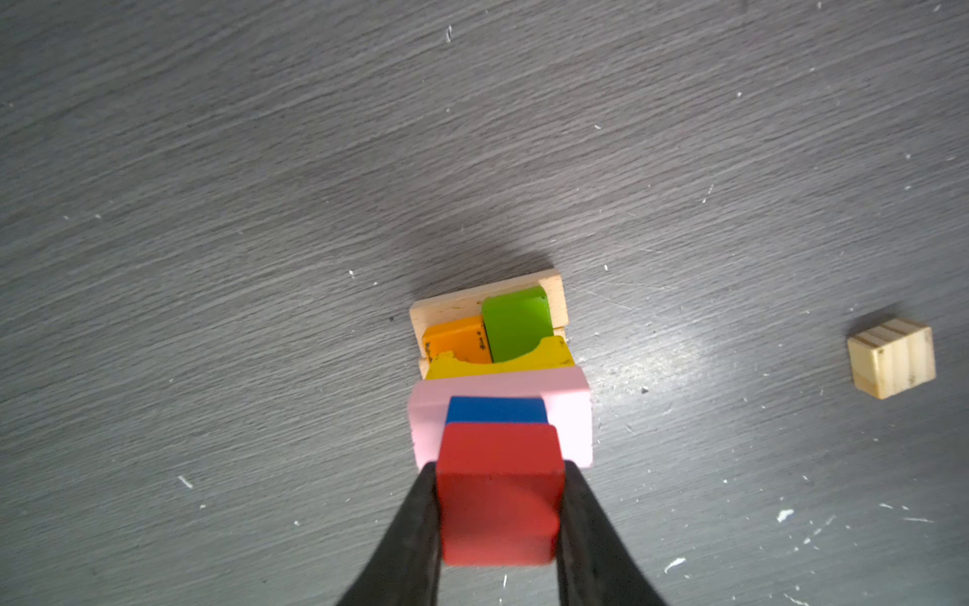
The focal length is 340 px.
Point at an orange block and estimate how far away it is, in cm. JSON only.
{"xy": [459, 335], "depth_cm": 15.0}
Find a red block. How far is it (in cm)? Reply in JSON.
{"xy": [499, 461], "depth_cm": 7.8}
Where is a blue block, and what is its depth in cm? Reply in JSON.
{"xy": [469, 409], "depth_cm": 10.1}
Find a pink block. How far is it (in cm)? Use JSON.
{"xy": [560, 386], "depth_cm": 11.0}
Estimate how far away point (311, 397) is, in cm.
18.7
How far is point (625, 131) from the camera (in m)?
0.158
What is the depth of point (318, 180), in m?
0.160
